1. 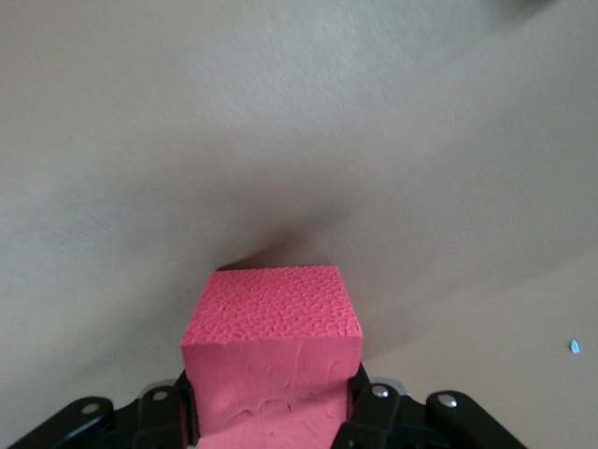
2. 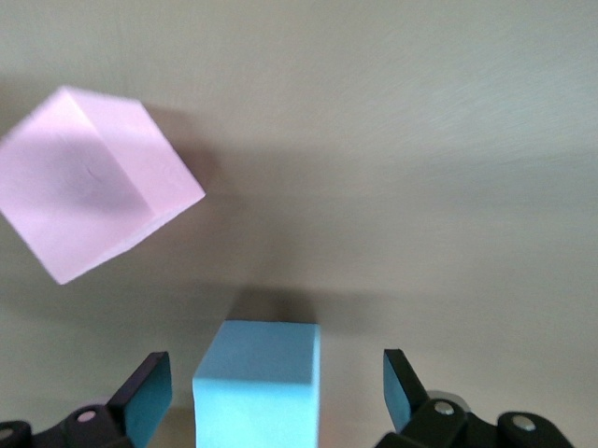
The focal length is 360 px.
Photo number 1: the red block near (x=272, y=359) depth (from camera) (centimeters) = 12
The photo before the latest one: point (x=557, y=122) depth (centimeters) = 16
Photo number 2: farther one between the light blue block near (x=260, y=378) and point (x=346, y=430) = point (x=346, y=430)
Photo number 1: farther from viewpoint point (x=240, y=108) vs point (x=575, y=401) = point (x=575, y=401)
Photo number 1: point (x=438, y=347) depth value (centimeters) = 19
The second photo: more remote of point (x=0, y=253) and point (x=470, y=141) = point (x=0, y=253)
